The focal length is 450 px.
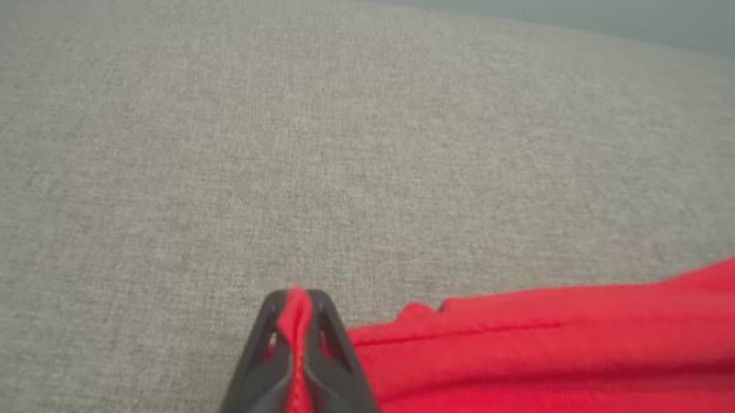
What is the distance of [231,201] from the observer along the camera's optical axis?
0.15 meters

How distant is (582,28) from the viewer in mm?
653

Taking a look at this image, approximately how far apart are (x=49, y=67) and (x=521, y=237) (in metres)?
0.22

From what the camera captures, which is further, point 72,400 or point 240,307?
point 240,307

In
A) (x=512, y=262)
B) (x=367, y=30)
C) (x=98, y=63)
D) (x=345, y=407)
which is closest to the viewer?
(x=345, y=407)

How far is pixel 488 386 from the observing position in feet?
0.38

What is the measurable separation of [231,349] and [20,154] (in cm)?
11.7

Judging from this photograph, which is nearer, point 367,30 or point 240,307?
point 240,307

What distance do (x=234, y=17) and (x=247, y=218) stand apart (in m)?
0.16

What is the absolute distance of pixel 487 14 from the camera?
2.077 feet

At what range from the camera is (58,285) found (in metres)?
0.12

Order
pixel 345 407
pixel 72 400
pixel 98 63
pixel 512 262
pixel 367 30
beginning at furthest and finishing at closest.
pixel 367 30 → pixel 98 63 → pixel 512 262 → pixel 72 400 → pixel 345 407

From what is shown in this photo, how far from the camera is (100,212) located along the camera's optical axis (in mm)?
141

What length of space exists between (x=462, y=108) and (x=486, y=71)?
0.05m

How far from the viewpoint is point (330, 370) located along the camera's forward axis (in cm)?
8.0

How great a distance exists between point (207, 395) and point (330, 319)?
0.142ft

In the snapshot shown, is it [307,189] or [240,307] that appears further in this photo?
[307,189]

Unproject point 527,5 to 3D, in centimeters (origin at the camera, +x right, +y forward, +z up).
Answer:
(20.0, 63.2, 25.1)

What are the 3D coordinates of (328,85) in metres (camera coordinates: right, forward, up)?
(-0.019, 0.221, 0.057)

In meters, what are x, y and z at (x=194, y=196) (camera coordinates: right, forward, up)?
(-0.060, 0.153, 0.004)

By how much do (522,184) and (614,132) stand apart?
7.3 centimetres

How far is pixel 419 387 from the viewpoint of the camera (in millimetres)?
109

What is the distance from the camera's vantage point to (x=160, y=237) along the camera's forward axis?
0.452 ft
